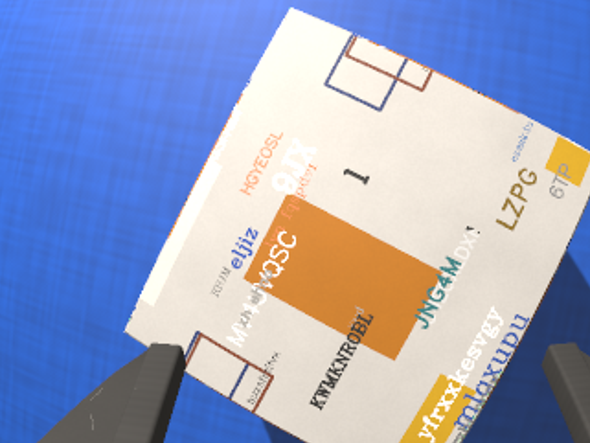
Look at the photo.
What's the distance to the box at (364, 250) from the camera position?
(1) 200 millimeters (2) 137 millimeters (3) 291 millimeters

2

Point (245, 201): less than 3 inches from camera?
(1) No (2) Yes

1

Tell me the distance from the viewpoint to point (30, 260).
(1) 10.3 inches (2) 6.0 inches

1

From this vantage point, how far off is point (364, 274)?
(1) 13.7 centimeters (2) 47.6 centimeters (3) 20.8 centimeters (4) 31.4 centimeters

1

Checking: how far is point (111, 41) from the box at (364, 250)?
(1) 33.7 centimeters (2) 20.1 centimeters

2

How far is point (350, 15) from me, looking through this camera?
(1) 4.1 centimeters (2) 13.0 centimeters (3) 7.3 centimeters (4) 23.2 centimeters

4

